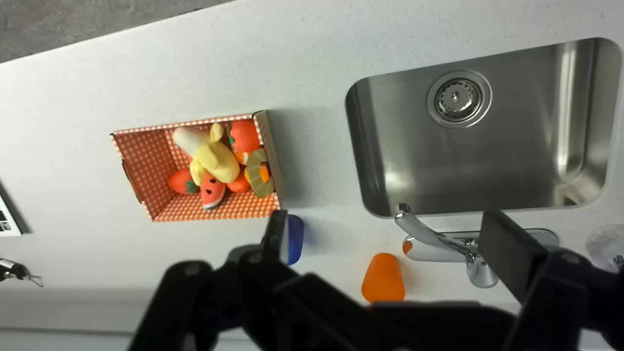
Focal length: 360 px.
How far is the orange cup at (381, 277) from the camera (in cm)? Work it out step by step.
True size ≈ 6.7 cm
Edge pixels: (364, 278), (401, 276)
Size in pixels = sqrt((401 - 364)^2 + (278 - 276)^2) = 37 px
Depth = focal length * true size / size in pixels = 360 * 6.7 / 37 = 65.2 cm
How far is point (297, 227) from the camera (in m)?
0.68
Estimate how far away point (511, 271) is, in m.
0.14
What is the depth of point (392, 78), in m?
0.69
